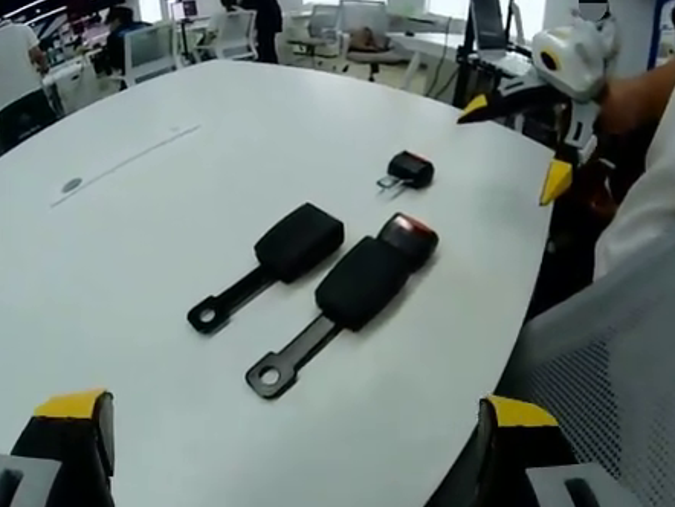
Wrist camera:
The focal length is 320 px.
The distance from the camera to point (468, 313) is 25.7cm.
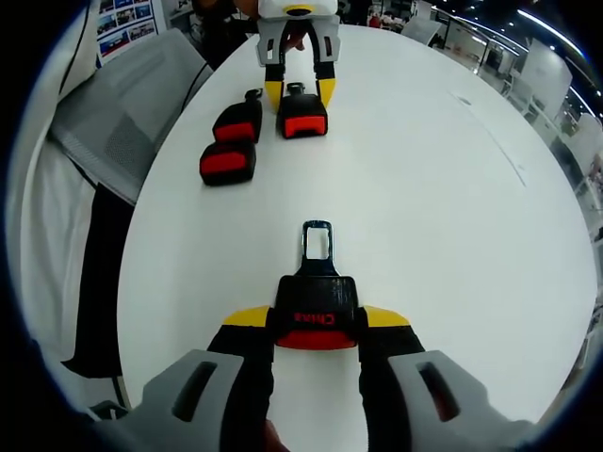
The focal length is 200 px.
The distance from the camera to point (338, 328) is 10.1cm.
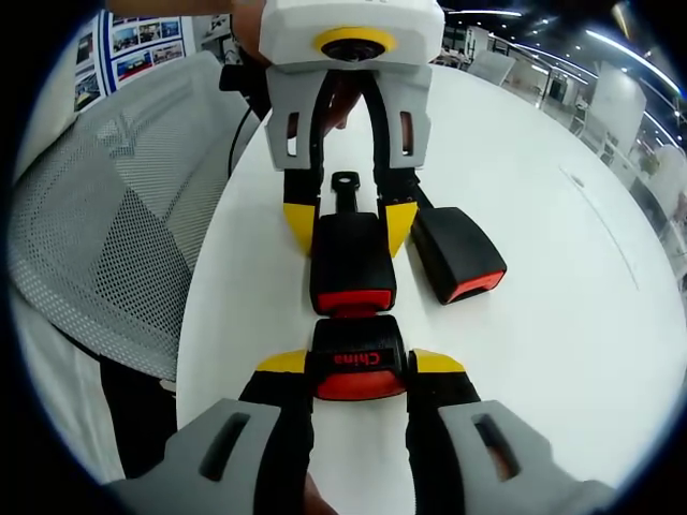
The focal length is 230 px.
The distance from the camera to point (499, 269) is 13.5cm.
